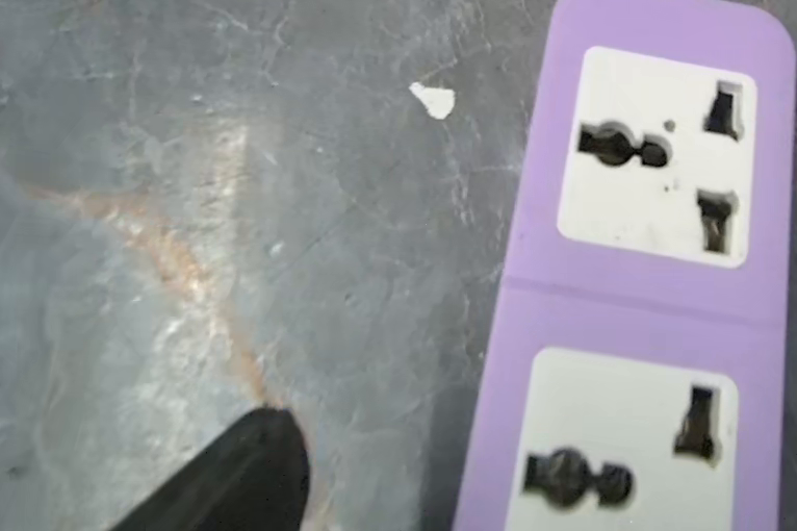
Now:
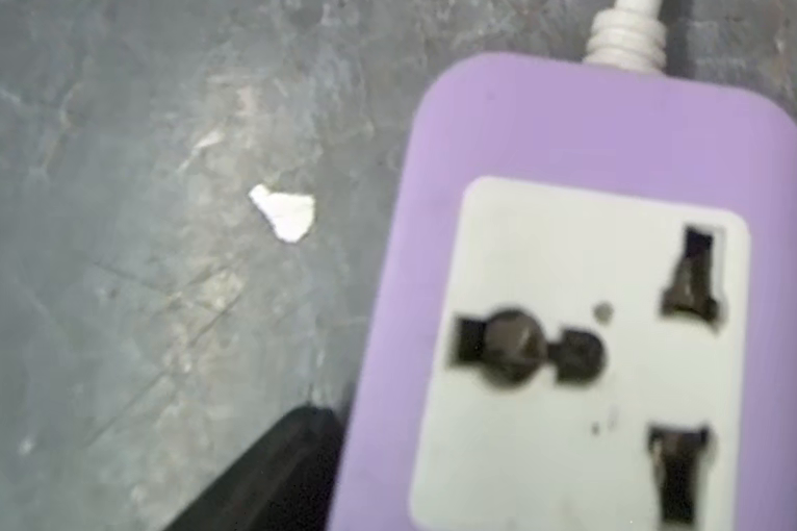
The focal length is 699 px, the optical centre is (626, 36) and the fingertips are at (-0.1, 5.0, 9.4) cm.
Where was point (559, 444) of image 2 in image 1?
[644, 196]
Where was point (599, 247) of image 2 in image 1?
[666, 90]
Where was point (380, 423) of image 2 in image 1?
[538, 177]
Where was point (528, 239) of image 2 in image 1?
[622, 84]
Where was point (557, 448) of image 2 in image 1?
[643, 197]
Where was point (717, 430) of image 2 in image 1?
[738, 194]
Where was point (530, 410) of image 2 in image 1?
[626, 176]
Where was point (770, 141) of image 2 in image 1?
[768, 35]
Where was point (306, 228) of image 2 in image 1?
[449, 110]
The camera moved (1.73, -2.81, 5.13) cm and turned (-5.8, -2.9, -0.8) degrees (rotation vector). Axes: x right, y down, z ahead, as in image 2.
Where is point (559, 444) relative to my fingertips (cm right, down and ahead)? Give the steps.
In image 1: (644, 196)
Lens distortion: small
Without the rotation = (644, 196) rotated by (5.8, 2.9, 0.8) degrees = (677, 124)
Disparity in y = 124 − 444 = -320 px
Pixels from centre = 124 − 36 = 88 px
Depth = (focal length × move down − pixels from centre × move ahead) ÷ disparity = (699 × (-2.81) − 88 × 5.13) ÷ (-320) = (-1964.19 − 451.44) ÷ (-320) = -2415.63 ÷ (-320) = 7.5 cm
Right of the camera ≈ -0.7 cm
Down from the camera ≈ 4.1 cm
Offset = (right, down, depth) − fingertips = (-0.7, 4.1, 7.5) − (-0.1, 5.0, 9.4) = (-0.6, -0.9, -1.9) cm
Would closing now pinch that exact spot? maybe
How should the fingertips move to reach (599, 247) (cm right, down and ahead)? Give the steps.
In image 1: (666, 90)
Lens distortion: small
Without the rotation = (666, 90) rotated by (5.8, 2.9, 0.8) degrees = (701, 20)
Disparity in y = 20 − 247 = -227 px
Pixels from centre = 20 − 36 = -16 px
Depth = (focal length × move down − pixels from centre × move ahead) ÷ disparity = (699 × (-2.81) − (-16) × 5.13) ÷ (-227) = (-1964.19 − (-82.08)) ÷ (-227) = -1882.11 ÷ (-227) = 8.3 cm
Right of the camera ≈ -0.3 cm
Down from the camera ≈ 2.3 cm
Offset = (right, down, depth) − fingertips = (-0.3, 2.3, 8.3) − (-0.1, 5.0, 9.4) = (-0.2, -2.7, -1.1) cm
Would closing now pinch that exact spot? no
